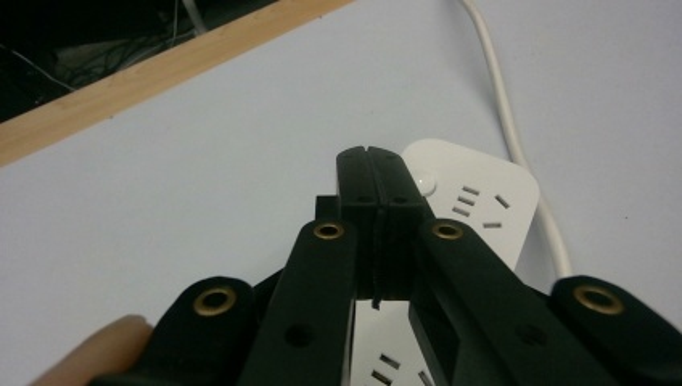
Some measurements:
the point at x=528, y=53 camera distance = 263 millimeters.
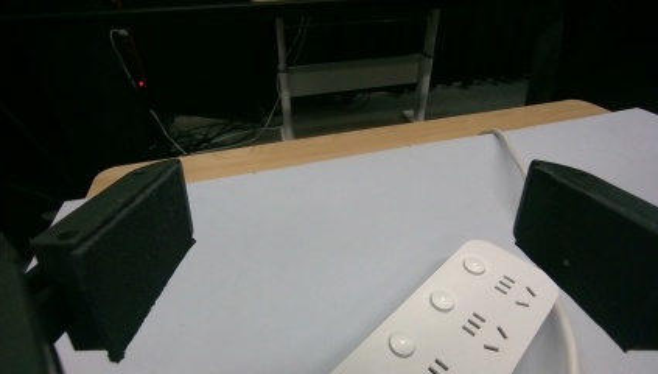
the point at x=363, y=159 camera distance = 428 millimeters.
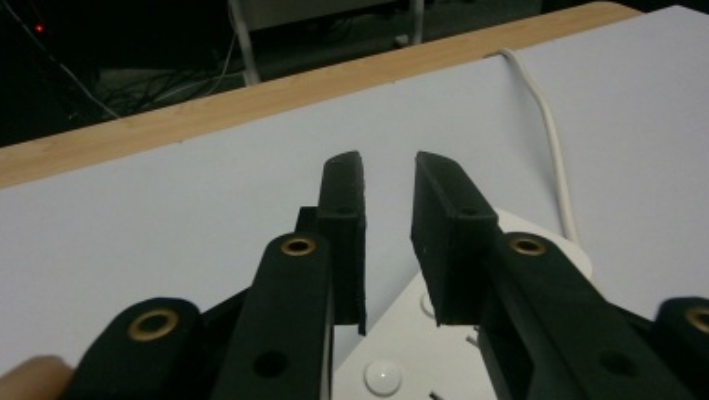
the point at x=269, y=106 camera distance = 409 millimeters.
